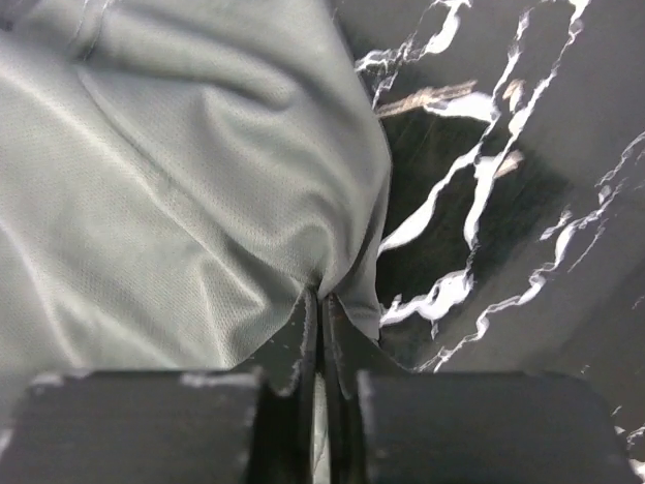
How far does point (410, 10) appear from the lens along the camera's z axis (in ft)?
0.405

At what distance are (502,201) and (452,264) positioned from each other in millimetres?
27

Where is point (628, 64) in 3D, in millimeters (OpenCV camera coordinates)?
(91, -53, 119)

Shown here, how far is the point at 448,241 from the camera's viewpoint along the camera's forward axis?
0.460ft

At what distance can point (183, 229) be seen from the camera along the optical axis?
0.145m

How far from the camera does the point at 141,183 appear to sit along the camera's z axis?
142 mm

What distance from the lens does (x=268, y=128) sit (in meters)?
0.130

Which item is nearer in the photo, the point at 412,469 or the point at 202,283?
the point at 412,469

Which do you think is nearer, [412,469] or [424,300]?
[412,469]

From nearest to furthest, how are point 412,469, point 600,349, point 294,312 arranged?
point 412,469, point 294,312, point 600,349

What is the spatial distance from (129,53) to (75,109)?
0.085 feet

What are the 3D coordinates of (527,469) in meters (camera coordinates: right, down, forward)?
(0.015, 0.017, 0.029)

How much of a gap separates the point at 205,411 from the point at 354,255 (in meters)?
0.109

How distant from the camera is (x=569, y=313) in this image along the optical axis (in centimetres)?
14.1

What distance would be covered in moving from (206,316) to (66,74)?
0.313 ft

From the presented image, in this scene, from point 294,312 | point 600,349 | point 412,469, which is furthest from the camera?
point 600,349

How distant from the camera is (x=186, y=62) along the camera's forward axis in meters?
0.134

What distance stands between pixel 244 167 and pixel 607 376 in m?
0.150

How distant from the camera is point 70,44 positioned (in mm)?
140

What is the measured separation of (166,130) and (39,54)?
52mm

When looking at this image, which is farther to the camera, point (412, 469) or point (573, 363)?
point (573, 363)

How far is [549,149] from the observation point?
0.128m

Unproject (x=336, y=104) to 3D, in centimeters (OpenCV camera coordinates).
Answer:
(0.4, -4.4, 13.0)
